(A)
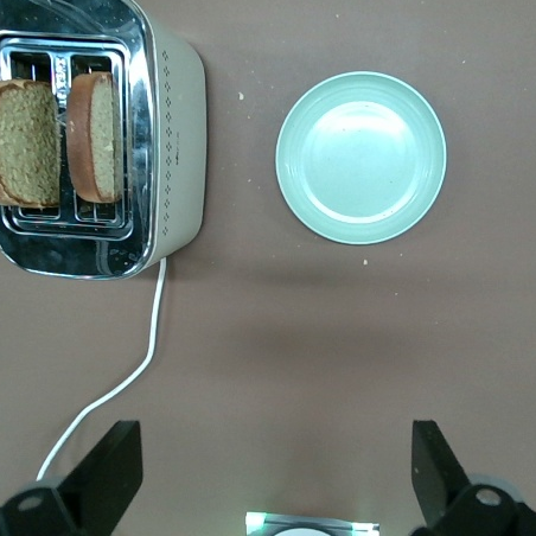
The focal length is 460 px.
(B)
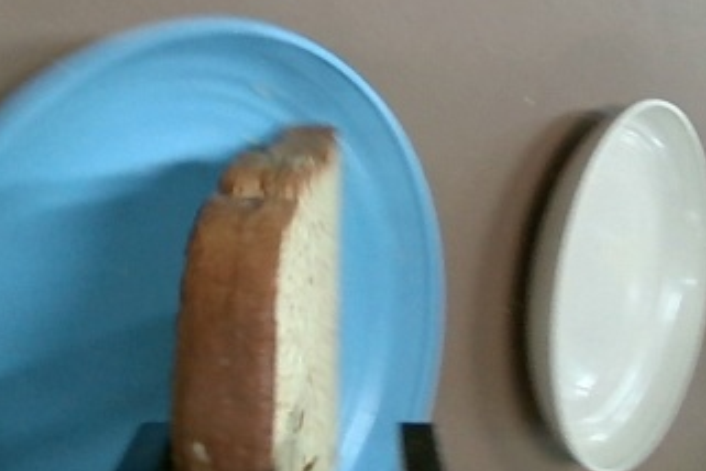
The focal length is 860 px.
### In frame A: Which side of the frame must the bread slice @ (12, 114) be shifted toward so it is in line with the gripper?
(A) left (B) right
B

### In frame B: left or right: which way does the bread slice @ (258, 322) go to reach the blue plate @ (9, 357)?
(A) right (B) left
B

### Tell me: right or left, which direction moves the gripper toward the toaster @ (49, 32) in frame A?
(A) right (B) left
B

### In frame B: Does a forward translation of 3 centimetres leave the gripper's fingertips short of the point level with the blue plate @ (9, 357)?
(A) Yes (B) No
A

